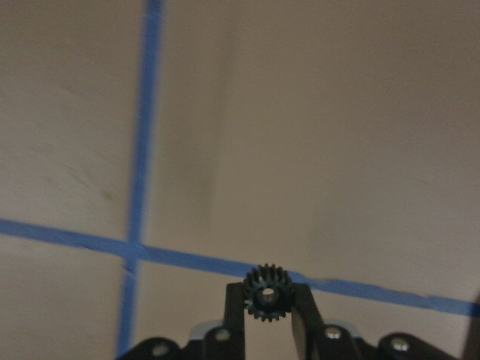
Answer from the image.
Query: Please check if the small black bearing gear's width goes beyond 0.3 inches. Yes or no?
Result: Yes.
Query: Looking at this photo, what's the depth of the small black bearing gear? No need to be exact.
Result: Around 6 inches.
